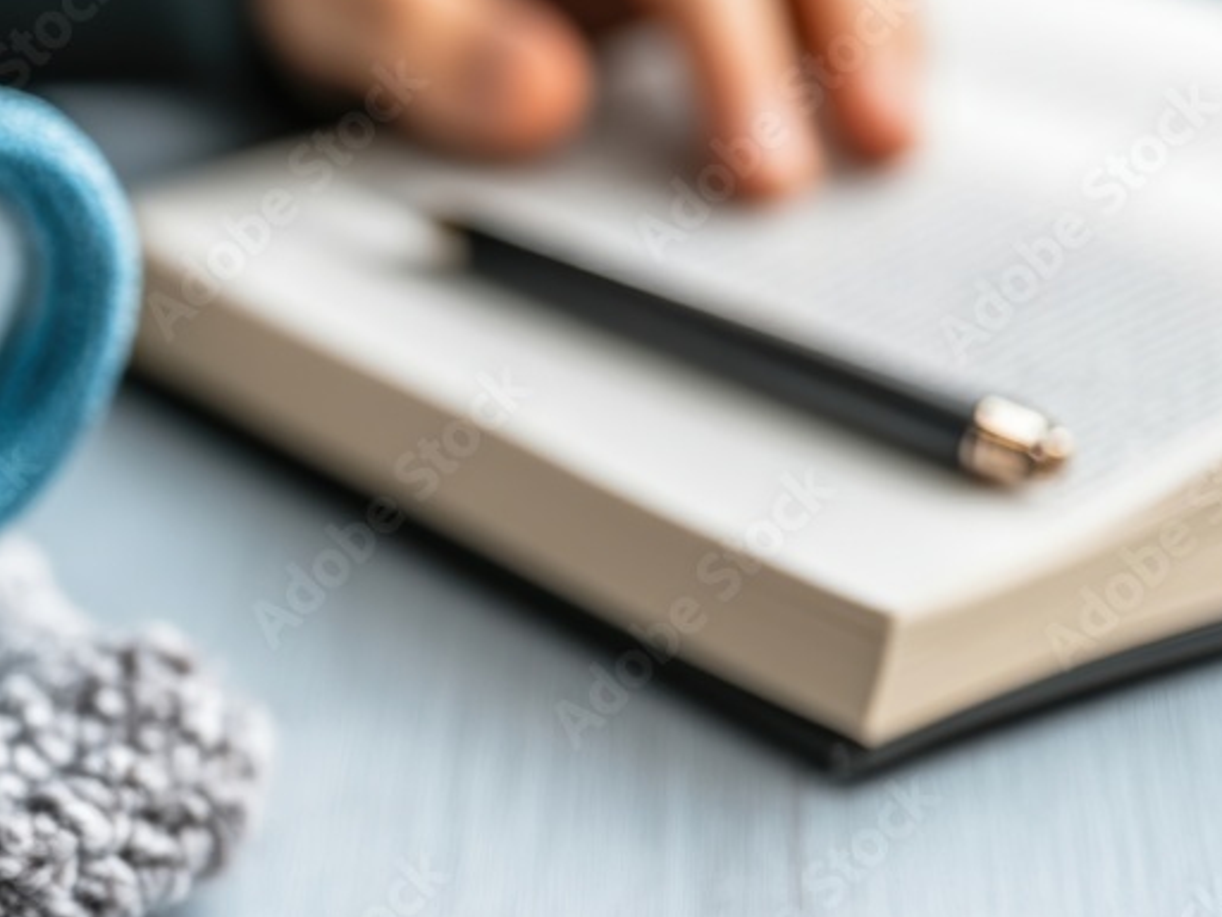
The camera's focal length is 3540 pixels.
> What's the as-the-crow-flies distance from the point at x=595, y=361 to the pencil located at x=793, y=368 in centimeters?
3.8 centimetres
> What depth does the camera see the pencil at in centimeters?
62.6 centimetres
> i need the depth for the point at x=595, y=361
(in centimeters)
64.5 centimetres
> How far off is the point at x=1208, y=715 from whoever took this picture in centimeters?
60.2 centimetres
